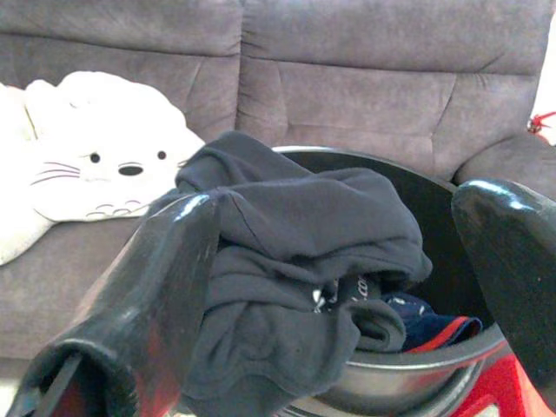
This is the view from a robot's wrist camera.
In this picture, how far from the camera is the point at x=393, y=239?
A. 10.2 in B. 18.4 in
A
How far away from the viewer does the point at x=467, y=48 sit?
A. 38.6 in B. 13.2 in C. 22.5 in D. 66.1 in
A
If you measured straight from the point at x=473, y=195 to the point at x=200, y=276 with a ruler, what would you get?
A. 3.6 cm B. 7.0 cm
B
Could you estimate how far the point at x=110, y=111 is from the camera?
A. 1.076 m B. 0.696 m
B
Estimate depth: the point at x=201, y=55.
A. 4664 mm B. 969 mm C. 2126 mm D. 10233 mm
B
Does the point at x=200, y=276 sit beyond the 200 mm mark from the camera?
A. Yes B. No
B
